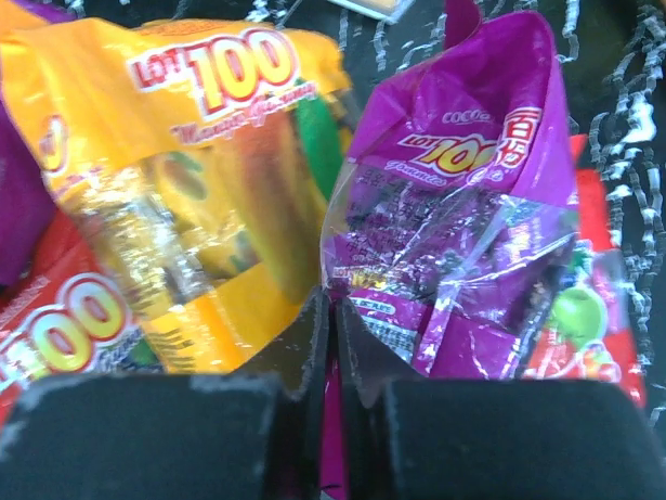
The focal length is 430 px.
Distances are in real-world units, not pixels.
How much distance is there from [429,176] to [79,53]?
0.12 meters

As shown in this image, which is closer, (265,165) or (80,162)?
(80,162)

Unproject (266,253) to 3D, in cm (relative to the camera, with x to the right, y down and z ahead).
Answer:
(-2.6, 0.1, 17.0)

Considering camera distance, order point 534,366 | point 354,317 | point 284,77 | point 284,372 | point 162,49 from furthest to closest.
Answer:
point 534,366 > point 284,77 > point 162,49 > point 354,317 > point 284,372

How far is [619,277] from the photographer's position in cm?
25.1

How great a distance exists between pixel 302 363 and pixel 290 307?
0.09 metres

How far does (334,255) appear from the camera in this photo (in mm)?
137

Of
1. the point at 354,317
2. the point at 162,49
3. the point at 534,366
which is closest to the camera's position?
the point at 354,317

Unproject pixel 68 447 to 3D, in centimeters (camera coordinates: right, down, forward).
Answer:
(-2.0, 1.5, 3.2)

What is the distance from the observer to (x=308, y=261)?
18.3 cm

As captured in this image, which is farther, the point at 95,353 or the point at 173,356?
the point at 95,353

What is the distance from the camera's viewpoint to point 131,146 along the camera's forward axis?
0.469ft

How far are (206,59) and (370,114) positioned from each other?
0.07 meters

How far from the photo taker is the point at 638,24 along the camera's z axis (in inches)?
13.42

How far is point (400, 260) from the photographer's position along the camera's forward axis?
125mm

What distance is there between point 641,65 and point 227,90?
1.157ft

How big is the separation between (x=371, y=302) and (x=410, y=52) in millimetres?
216

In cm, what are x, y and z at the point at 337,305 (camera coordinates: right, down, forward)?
(0.1, 1.7, 12.8)

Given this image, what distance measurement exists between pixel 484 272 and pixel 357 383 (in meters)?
0.06

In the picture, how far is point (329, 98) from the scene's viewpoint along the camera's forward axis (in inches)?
7.56

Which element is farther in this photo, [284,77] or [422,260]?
[284,77]

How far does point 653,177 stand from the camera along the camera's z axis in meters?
0.35

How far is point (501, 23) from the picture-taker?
0.408ft
